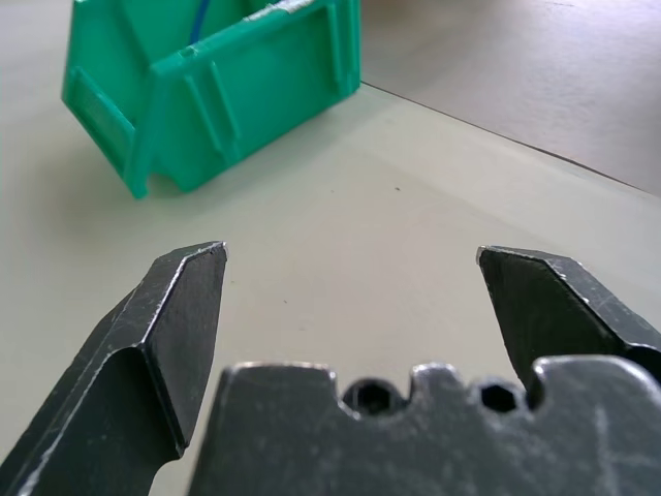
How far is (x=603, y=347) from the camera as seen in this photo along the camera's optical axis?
61 millimetres

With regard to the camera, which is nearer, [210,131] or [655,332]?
[655,332]

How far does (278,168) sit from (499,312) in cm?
19.5

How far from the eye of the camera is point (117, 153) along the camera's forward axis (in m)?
0.245

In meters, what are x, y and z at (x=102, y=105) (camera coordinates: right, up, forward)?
(-0.130, 0.084, 0.238)

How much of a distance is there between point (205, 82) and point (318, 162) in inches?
3.29

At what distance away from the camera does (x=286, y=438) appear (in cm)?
4.7

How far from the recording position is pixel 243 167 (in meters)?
0.269

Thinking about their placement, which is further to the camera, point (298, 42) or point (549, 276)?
point (298, 42)

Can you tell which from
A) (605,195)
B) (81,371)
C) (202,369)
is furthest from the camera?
(605,195)

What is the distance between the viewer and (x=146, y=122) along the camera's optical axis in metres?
0.213

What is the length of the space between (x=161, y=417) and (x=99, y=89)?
0.246m

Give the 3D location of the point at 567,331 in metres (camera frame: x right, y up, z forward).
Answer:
(0.042, -0.014, 0.069)

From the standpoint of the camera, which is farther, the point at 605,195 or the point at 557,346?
the point at 605,195

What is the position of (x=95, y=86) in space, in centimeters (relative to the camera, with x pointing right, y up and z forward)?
(-14.0, 9.9, 24.8)

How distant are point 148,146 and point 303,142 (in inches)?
3.96

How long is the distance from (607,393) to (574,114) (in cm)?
27.0

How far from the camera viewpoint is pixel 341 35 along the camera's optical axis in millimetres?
246

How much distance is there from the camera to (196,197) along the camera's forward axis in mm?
258

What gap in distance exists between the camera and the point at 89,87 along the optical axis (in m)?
0.247

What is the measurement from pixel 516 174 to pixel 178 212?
20.5 centimetres

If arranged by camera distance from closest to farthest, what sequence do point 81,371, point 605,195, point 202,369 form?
point 81,371, point 202,369, point 605,195

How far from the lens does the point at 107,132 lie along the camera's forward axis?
0.245 meters
